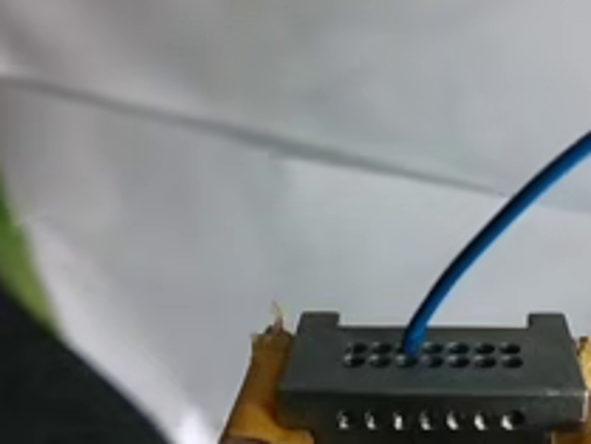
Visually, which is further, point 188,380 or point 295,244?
point 188,380

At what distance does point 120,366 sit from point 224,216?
0.608 ft

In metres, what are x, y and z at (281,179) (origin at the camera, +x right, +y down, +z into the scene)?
(-0.007, -0.022, 0.439)

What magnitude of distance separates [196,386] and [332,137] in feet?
0.817

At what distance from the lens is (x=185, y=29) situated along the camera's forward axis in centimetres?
42.6

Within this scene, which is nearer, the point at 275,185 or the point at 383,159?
the point at 383,159

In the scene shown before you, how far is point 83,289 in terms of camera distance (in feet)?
1.876

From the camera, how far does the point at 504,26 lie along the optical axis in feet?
1.120

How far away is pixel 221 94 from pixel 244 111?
14 millimetres

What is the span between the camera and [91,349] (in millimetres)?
605

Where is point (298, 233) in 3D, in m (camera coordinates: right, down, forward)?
(0.002, 0.006, 0.456)

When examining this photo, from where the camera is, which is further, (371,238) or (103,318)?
(103,318)

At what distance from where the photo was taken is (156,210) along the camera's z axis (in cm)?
49.9

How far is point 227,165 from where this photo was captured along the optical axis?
45.3 cm

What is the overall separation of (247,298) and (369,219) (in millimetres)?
115

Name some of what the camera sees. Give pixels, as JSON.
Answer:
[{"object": "grey connector", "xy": [434, 366]}]

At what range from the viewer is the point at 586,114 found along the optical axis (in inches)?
13.47

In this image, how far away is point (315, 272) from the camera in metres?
0.469
